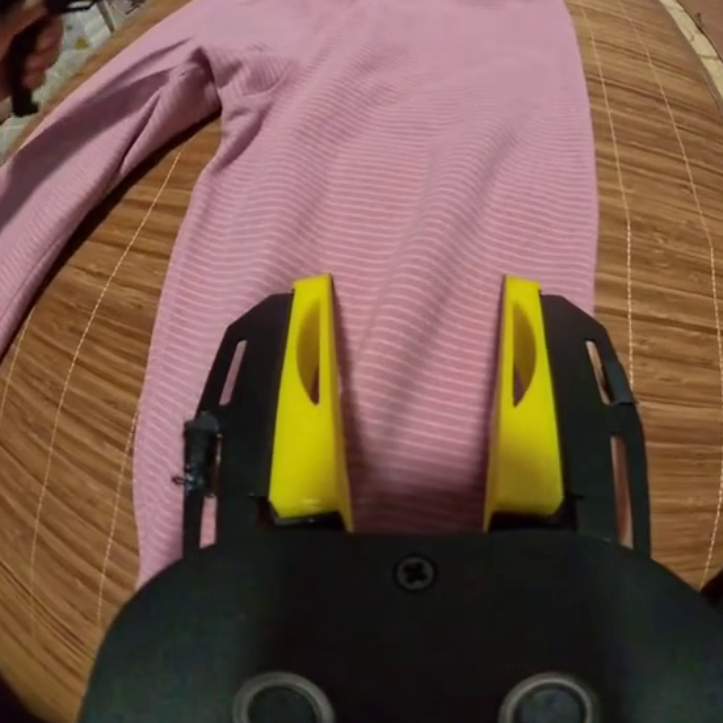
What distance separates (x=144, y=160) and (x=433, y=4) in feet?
1.022

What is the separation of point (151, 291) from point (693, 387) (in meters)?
0.326

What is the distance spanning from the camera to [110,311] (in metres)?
0.213

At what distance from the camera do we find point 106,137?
0.784 ft

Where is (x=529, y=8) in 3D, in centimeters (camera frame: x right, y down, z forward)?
(16.2, -35.8, 23.3)

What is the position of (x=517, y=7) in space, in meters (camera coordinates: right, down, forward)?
(0.149, -0.358, 0.235)

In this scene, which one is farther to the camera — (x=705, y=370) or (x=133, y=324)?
(x=133, y=324)

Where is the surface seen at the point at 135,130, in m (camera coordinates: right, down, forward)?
(-0.192, -0.173, 0.230)

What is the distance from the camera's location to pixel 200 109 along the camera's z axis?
0.240 meters

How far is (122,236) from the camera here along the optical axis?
0.227 meters

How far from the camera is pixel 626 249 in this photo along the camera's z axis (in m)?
0.174

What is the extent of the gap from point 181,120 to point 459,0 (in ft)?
0.981

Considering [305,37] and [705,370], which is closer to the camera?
[705,370]

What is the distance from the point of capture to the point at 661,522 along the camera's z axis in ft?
0.458

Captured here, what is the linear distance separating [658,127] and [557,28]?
0.494ft

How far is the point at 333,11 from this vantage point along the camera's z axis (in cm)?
25.1

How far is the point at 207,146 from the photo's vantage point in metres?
0.238

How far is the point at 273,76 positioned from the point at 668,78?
0.381 meters

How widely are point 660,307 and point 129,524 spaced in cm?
32.5

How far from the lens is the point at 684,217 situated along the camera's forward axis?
0.563 feet
